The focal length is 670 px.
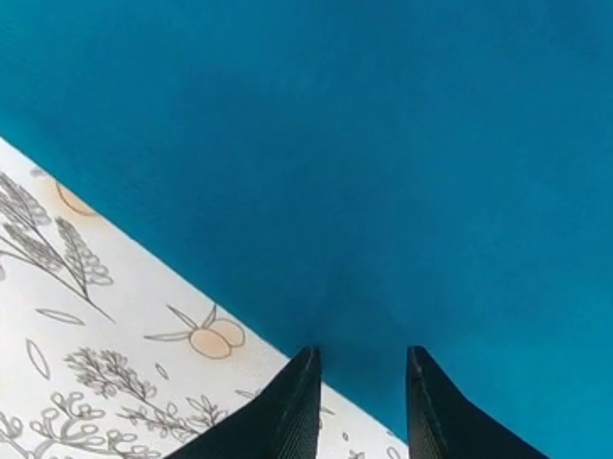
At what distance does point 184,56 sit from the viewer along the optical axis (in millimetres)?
125

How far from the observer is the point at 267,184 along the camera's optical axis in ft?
0.455

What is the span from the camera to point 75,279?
0.159m

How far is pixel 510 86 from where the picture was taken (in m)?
0.121

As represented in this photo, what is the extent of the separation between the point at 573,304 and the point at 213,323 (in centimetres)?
8.5

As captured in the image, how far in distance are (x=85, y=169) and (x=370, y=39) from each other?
0.065 m

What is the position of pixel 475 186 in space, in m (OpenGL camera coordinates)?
(0.034, 0.009, -0.133)

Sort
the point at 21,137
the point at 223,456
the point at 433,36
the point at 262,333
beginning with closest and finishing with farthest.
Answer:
the point at 223,456, the point at 433,36, the point at 21,137, the point at 262,333

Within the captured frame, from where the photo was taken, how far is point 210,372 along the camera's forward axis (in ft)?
0.565

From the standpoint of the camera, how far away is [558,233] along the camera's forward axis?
13.8 cm

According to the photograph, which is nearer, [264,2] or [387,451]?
[264,2]

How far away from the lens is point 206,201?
0.467 feet

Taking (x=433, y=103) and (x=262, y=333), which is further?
(x=262, y=333)

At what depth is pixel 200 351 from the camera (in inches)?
6.62

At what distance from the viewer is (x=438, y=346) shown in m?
0.159

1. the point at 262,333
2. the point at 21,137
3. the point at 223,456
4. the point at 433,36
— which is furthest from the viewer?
the point at 262,333

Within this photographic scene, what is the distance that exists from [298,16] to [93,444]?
0.140 m

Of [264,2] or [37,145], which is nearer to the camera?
[264,2]

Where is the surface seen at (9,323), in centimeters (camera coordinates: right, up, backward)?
(-7.4, -2.4, -17.0)

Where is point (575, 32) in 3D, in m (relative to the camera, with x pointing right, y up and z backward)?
(0.047, 0.035, -0.115)

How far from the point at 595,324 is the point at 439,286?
39 mm

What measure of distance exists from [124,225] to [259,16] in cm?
5.6

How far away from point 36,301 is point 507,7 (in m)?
0.125
